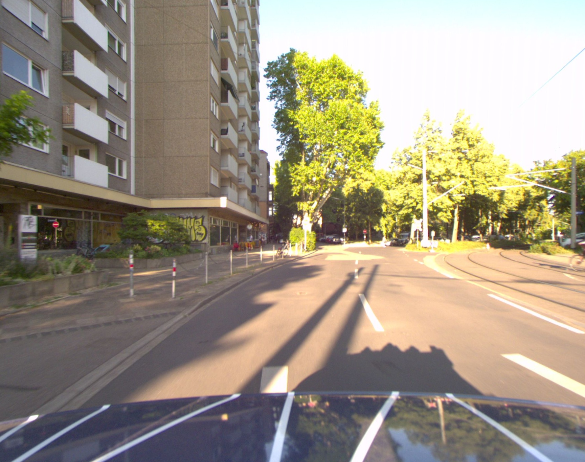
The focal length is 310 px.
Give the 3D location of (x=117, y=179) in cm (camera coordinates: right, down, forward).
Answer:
(-1090, -317, 1923)

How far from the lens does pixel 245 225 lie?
119 ft

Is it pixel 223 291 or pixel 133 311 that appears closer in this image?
pixel 133 311

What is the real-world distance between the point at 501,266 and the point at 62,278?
59.8ft

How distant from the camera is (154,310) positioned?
668 centimetres

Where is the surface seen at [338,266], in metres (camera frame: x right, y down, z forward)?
(2.44, 1.89, 16.32)

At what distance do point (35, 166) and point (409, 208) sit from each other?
33361mm

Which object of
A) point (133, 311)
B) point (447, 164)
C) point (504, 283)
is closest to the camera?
point (133, 311)

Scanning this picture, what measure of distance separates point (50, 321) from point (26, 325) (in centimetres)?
35

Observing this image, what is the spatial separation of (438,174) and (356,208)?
26753mm

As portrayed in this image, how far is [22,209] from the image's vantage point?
13.6 m

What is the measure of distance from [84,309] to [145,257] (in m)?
6.97

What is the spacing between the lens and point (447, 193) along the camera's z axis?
118ft

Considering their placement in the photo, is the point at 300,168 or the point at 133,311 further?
the point at 300,168

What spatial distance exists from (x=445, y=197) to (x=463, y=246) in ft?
19.3

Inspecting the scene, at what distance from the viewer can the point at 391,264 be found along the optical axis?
16598 millimetres

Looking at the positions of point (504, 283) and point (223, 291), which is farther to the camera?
point (504, 283)

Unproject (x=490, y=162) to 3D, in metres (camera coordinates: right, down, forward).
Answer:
(24.54, -8.48, 38.47)

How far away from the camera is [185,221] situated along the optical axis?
73.6 feet

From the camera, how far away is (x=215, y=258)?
20080 millimetres

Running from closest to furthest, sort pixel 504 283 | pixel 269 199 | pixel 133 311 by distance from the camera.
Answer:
pixel 133 311
pixel 504 283
pixel 269 199

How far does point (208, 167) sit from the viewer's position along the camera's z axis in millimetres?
22382

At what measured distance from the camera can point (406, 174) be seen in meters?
40.0
